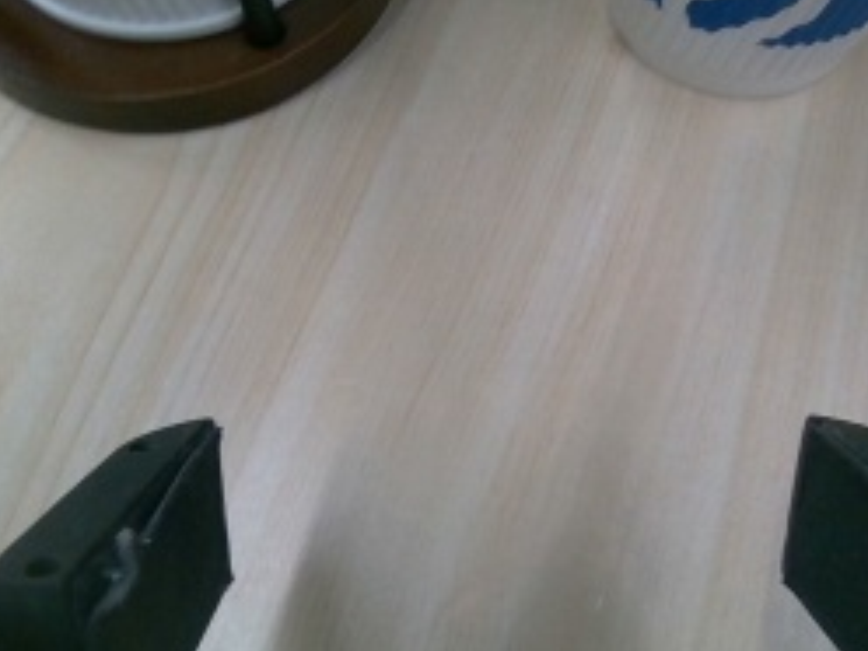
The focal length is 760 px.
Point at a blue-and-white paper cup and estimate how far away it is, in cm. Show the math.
Position in the image: (740, 43)
Edges: (628, 45), (852, 45)
Apparent size = 852 − 628 = 224 px
Physical size ≈ 4.4 cm
Distance = focal length × physical size ÷ apparent size = 760 × 4.4 ÷ 224 = 14.9 cm
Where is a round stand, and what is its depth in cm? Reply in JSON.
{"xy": [141, 89], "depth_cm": 15.1}
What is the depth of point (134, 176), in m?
0.156
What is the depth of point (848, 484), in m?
0.082
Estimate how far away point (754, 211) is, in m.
0.152
